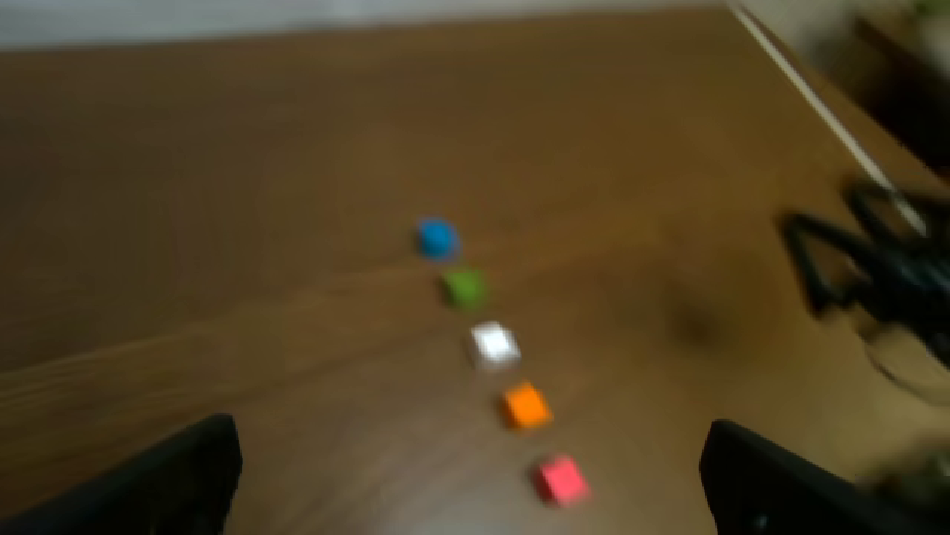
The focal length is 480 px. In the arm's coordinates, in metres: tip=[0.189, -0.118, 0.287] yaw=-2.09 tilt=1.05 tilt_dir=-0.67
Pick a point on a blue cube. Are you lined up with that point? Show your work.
Blue cube: at (440, 244)
Spot straight below the gripper: (380, 532)
Offset right in the image ≈ 0.024 m
Offset up in the image ≈ 0.245 m
Image right, in the arm's axes = (cos(yaw), sin(yaw)) = (cos(-2.09), sin(-2.09)) = (-0.496, -0.868)
Image up, in the arm's axes = (-sin(yaw), cos(yaw)) = (0.868, -0.496)
Move = offset right × image right + offset up × image up = 0.024 × (-0.496, -0.868) + 0.245 × (0.868, -0.496) = (0.201, -0.142) m
Target = tip + move = (0.189, -0.118) + (0.201, -0.142) = (0.390, -0.260) m
Distance to move = √(0.201² + (-0.142)²) = 0.246 m
Lined up (within 0.02 m)? 0.246 ≥ 0.02, so no
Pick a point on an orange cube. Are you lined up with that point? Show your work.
Orange cube: at (529, 413)
Spot straight below the gripper: (380, 532)
Offset right in the image ≈ 0.110 m
Offset up in the image ≈ 0.093 m
Image right, in the arm's axes = (cos(yaw), sin(yaw)) = (cos(-2.09), sin(-2.09)) = (-0.496, -0.868)
Image up, in the arm's axes = (-sin(yaw), cos(yaw)) = (0.868, -0.496)
Move = offset right × image right + offset up × image up = 0.110 × (-0.496, -0.868) + 0.093 × (0.868, -0.496) = (0.026, -0.142) m
Target = tip + move = (0.189, -0.118) + (0.026, -0.142) = (0.215, -0.260) m
Distance to move = √(0.026² + (-0.142)²) = 0.144 m
Lined up (within 0.02 m)? 0.144 ≥ 0.02, so no
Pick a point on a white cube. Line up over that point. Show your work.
White cube: at (496, 348)
Spot straight below the gripper: (380, 532)
Offset right in the image ≈ 0.082 m
Offset up in the image ≈ 0.148 m
Image right, in the arm's axes = (cos(yaw), sin(yaw)) = (cos(-2.09), sin(-2.09)) = (-0.496, -0.868)
Image up, in the arm's axes = (-sin(yaw), cos(yaw)) = (0.868, -0.496)
Move = offset right × image right + offset up × image up = 0.082 × (-0.496, -0.868) + 0.148 × (0.868, -0.496) = (0.088, -0.145) m
Target = tip + move = (0.189, -0.118) + (0.088, -0.145) = (0.277, -0.263) m
Distance to move = √(0.088² + (-0.145)²) = 0.170 m
Lined up already (within 0.02 m)? 0.170 ≥ 0.02, so no
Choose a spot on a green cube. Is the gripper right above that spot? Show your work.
Green cube: at (463, 281)
Spot straight below the gripper: (380, 532)
Offset right in the image ≈ 0.049 m
Offset up in the image ≈ 0.212 m
Image right, in the arm's axes = (cos(yaw), sin(yaw)) = (cos(-2.09), sin(-2.09)) = (-0.496, -0.868)
Image up, in the arm's axes = (-sin(yaw), cos(yaw)) = (0.868, -0.496)
Move = offset right × image right + offset up × image up = 0.049 × (-0.496, -0.868) + 0.212 × (0.868, -0.496) = (0.160, -0.148) m
Target = tip + move = (0.189, -0.118) + (0.160, -0.148) = (0.349, -0.266) m
Distance to move = √(0.160² + (-0.148)²) = 0.218 m
Lined up (within 0.02 m)? 0.218 ≥ 0.02, so no
